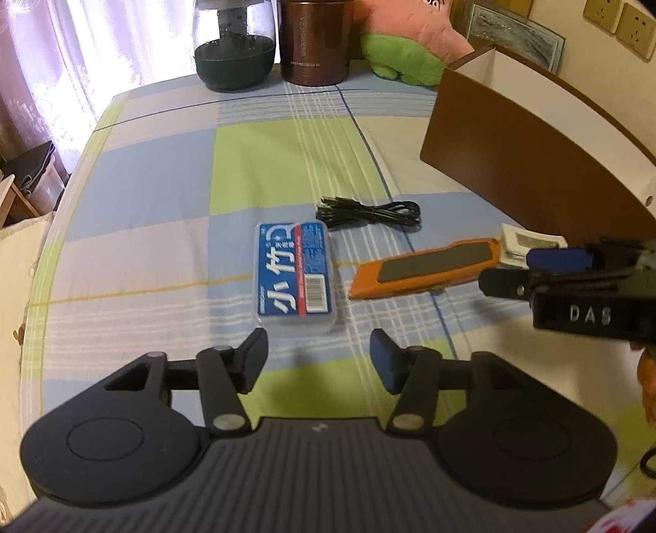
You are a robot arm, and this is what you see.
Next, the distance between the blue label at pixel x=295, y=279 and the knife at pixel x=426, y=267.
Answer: Estimated: 103 millimetres.
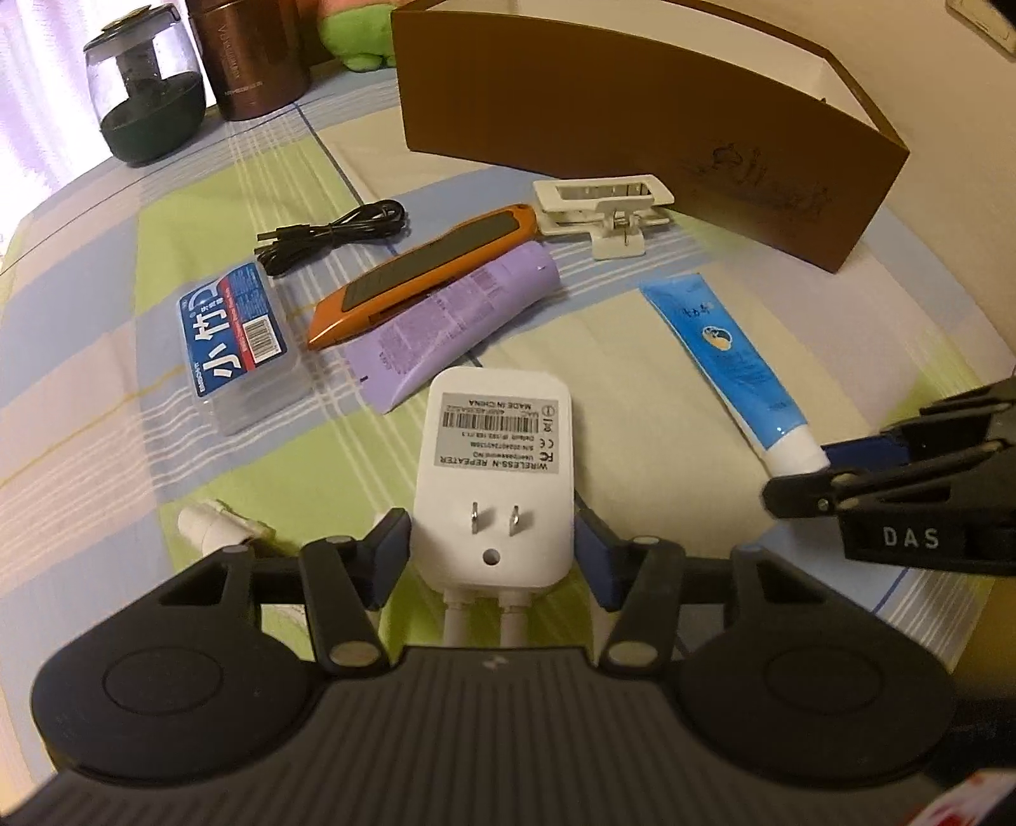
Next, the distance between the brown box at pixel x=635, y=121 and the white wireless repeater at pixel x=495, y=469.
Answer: Estimated: 230 millimetres.
